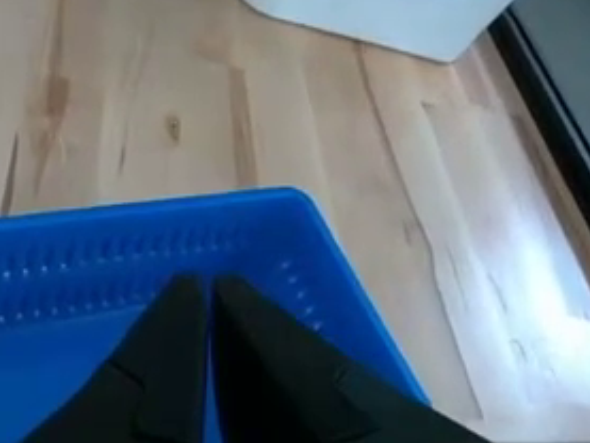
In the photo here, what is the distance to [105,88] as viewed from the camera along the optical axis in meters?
0.38

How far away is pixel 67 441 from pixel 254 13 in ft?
1.54

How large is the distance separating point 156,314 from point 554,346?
0.35m

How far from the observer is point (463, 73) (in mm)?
556

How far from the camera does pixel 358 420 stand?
0.220 ft

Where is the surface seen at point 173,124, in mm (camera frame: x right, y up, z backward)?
(-68, 54, -386)

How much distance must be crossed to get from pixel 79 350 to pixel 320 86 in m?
0.27

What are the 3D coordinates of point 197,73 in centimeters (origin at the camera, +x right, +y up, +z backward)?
(-6.1, 9.1, -42.5)

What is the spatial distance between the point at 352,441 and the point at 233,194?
8.12 inches

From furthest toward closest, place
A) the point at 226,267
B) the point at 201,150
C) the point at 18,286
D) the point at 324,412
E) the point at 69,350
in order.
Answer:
the point at 201,150
the point at 226,267
the point at 69,350
the point at 18,286
the point at 324,412

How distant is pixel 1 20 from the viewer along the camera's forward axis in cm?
38.1

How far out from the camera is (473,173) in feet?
1.56

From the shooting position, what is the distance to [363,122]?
1.515 feet

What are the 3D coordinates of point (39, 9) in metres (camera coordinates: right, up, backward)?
(-0.155, 0.129, -0.402)

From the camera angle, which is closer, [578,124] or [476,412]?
[476,412]

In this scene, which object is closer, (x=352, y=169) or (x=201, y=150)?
(x=201, y=150)

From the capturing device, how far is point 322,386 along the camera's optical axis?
0.241 feet

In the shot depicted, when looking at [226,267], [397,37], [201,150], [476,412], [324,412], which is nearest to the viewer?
[324,412]

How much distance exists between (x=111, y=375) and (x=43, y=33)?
14.40 inches

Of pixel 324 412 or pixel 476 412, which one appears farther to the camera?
pixel 476 412

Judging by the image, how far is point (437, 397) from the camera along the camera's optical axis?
34.4cm

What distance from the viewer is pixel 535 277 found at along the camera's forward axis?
431mm
